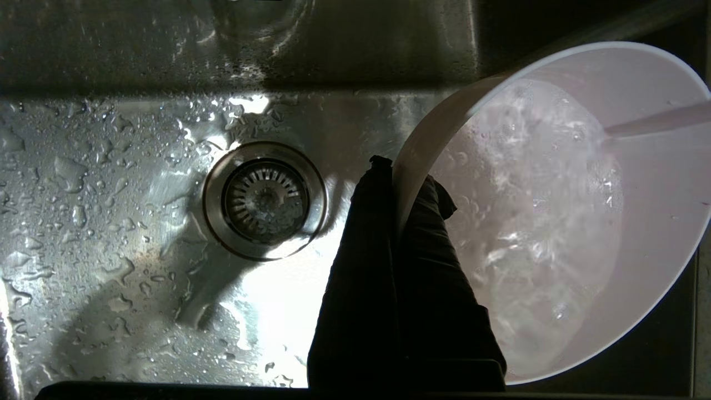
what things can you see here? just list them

metal sink, drain strainer, whitish container, water, black gripper

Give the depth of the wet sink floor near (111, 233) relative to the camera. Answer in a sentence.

From the viewpoint of this photo, the wet sink floor near (111, 233) is 0.32 m away.

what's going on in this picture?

a black gripper is holding the rim of a whitish container with water in it, over a wet metal sink.

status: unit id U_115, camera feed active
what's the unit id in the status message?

U_115

